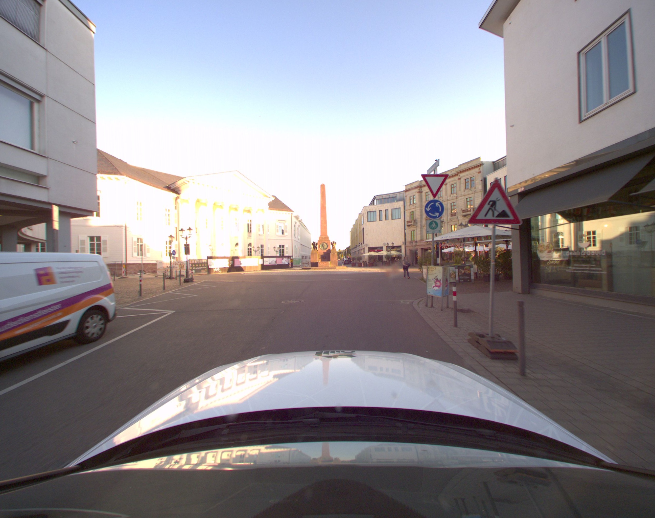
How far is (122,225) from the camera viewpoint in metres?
32.4

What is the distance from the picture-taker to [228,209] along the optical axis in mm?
48491

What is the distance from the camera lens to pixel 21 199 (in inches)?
315

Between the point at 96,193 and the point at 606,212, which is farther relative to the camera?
the point at 96,193

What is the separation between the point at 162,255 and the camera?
39.0m

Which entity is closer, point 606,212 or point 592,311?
point 592,311

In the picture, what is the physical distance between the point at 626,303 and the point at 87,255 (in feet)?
42.1

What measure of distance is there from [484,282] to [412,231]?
1645 inches

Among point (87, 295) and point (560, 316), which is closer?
point (87, 295)

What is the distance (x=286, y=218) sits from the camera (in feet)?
194

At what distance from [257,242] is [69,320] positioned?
50.9m

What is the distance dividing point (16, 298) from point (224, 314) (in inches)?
150

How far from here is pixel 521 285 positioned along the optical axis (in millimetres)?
9454

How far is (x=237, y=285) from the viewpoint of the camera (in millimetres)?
15228

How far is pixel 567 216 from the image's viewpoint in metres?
9.18

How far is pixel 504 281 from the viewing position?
12.9m

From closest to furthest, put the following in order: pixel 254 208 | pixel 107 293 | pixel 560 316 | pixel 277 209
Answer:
pixel 107 293, pixel 560 316, pixel 254 208, pixel 277 209

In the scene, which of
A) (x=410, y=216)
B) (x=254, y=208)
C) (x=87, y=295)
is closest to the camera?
(x=87, y=295)

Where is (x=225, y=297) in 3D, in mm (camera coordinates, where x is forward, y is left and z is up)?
(10174, 4427, -1619)

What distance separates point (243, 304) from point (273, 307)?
4.76 feet

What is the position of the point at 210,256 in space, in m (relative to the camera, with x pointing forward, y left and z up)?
(41.88, 20.85, 0.26)

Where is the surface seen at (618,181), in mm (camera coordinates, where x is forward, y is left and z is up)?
(5777, -6755, 1767)

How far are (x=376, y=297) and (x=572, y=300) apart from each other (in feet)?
20.2
